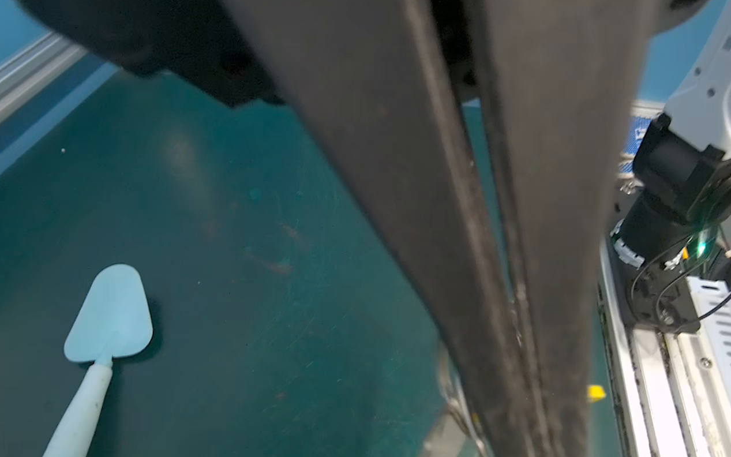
**Question:** Along the viewing direction, how far away is pixel <662, 126>, in cm? Format: JSON
**Answer:** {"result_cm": 31.9}

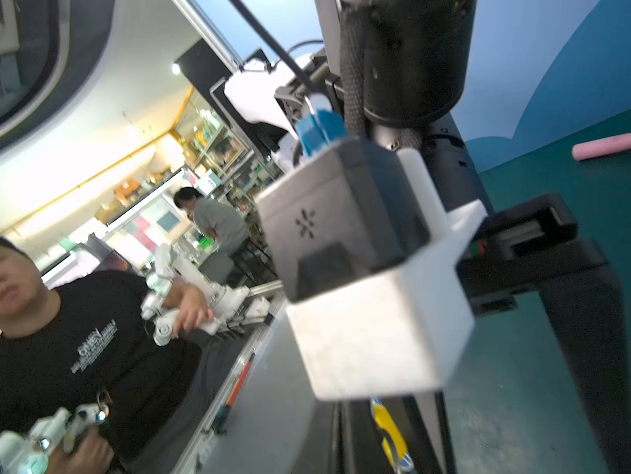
**Question:** Along the viewing direction, how far away is pixel <495, 379>, in cm? Format: JSON
**Answer:** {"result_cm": 30.1}

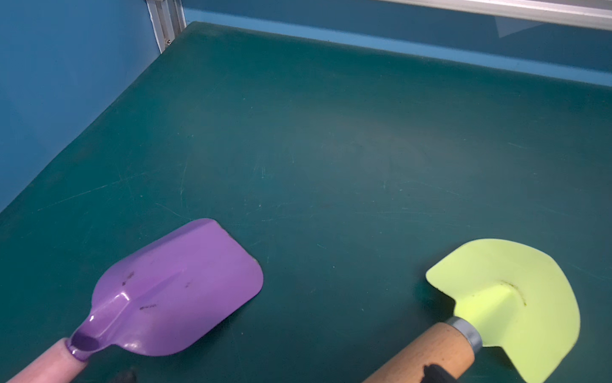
**Question:** Along the viewing direction, how far away is pixel <156, 72>, in cm? Format: JSON
**Answer:** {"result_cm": 32.9}

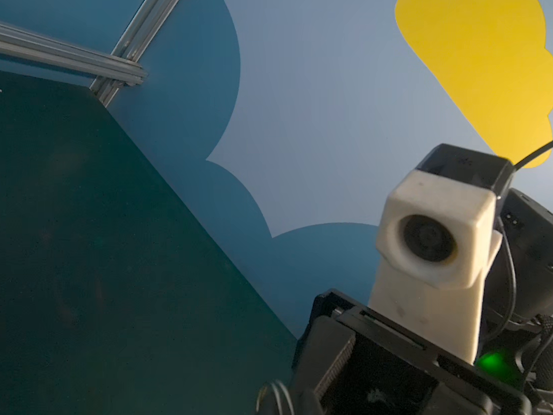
**Question:** Along the viewing direction, how far away is pixel <405, 55>, in cm? Format: JSON
**Answer:** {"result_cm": 58.9}

